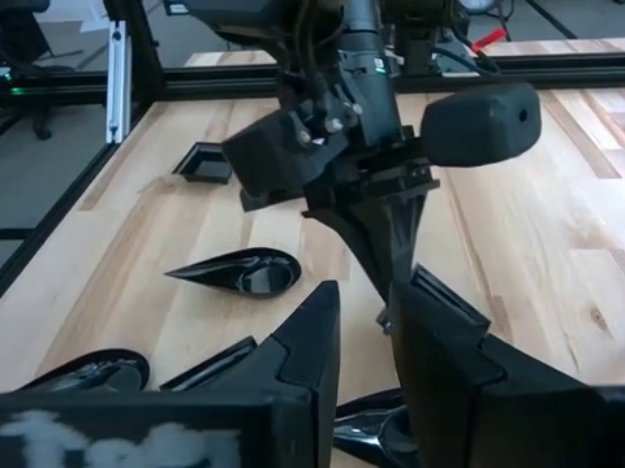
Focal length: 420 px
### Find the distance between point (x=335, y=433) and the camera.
Approximately 22.3 centimetres

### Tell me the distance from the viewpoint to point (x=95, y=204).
Approximately 42.7 centimetres

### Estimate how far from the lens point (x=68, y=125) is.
Approximately 248.0 centimetres

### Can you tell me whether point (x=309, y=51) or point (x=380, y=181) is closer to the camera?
Point (x=309, y=51)

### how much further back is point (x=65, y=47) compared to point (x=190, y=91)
Approximately 256.5 centimetres

